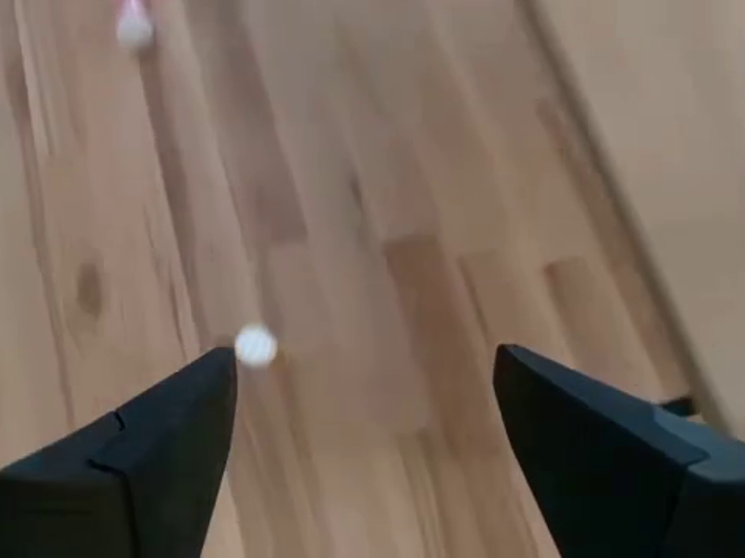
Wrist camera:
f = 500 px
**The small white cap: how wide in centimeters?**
2.7 centimetres

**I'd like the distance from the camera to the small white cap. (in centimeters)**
32.2 centimetres

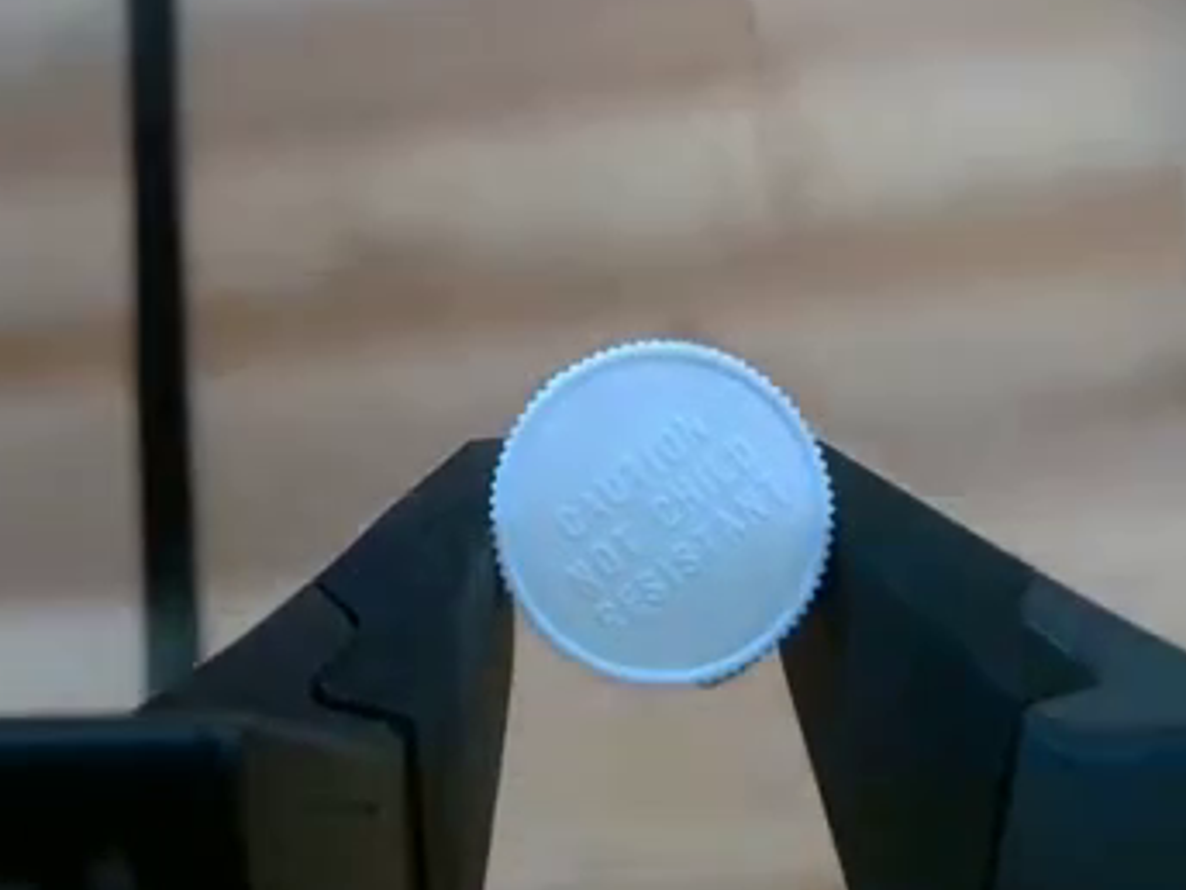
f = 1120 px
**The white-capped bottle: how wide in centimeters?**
2.6 centimetres

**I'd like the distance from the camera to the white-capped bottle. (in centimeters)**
8.3 centimetres

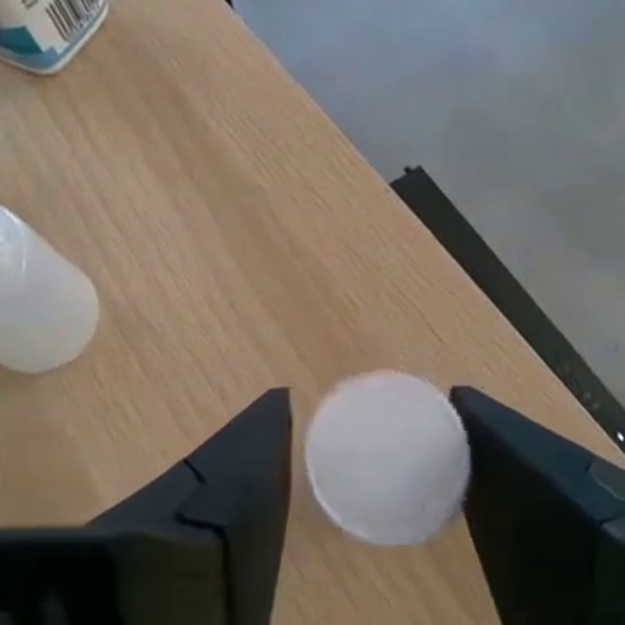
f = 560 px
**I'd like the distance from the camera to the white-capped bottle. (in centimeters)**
8.5 centimetres

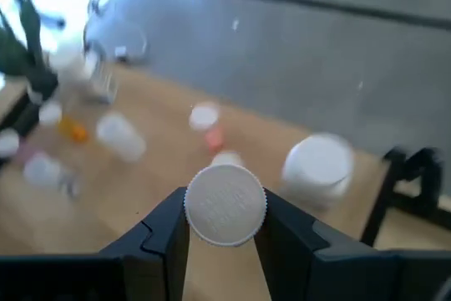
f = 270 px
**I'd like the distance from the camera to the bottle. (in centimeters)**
8.6 centimetres

